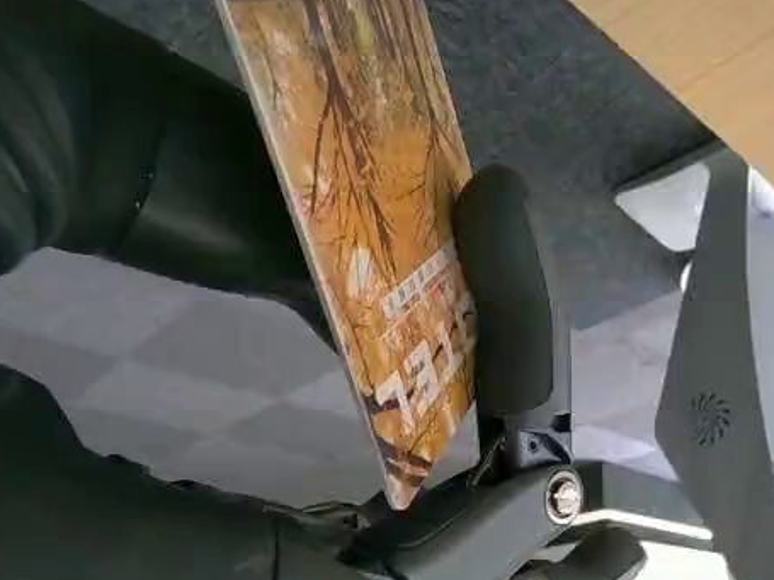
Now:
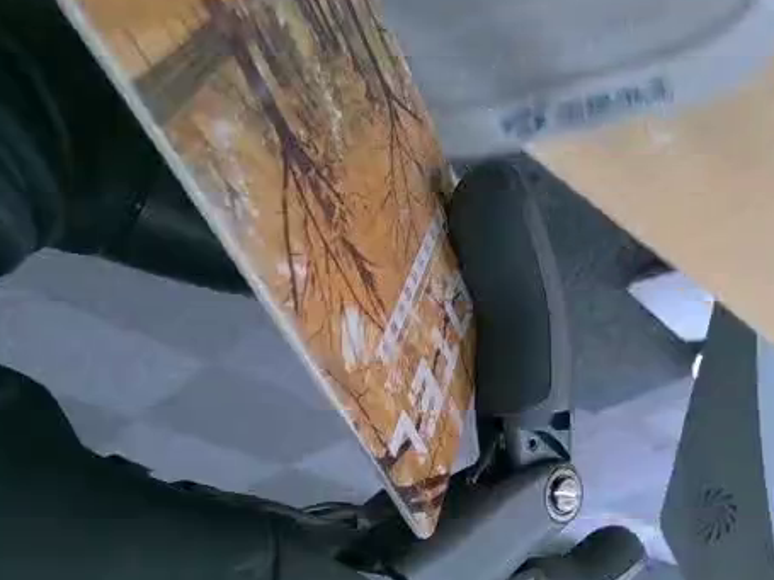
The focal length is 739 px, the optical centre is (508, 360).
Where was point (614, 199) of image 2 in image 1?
[633, 35]
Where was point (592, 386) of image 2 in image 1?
[581, 303]
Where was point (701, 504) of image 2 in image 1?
[694, 410]
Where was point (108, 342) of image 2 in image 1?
[87, 279]
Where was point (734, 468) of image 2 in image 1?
[725, 374]
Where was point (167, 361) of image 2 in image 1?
[149, 296]
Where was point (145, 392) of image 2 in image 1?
[129, 329]
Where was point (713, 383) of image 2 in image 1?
[703, 291]
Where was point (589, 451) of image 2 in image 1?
[579, 370]
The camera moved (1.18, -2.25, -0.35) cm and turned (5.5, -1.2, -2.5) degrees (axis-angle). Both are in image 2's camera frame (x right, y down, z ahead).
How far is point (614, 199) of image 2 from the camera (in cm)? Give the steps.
In image 1: (633, 35)
Lens distortion: small
With the camera's turn undone = (633, 35) rotated by (-5.5, 1.2, 2.5) degrees = (656, 121)
Disparity in y = 121 − 199 = -78 px
Pixels from centre = 121 − 360 = -239 px
Depth = (focal length × move down − pixels from centre × move ahead) ÷ disparity = (739 × (-2.25) − (-239) × (-0.35)) ÷ (-78) = (-1662.75 − 83.65) ÷ (-78) = -1746.4 ÷ (-78) = 22.4 cm
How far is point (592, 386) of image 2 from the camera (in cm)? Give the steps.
In image 1: (581, 303)
Lens distortion: small
With the camera's turn undone = (581, 303) rotated by (-5.5, 1.2, 2.5) degrees = (597, 378)
Disparity in y = 378 − 386 = -8 px, too small to triangulate
Estimated depth ≈ 191.0 cm
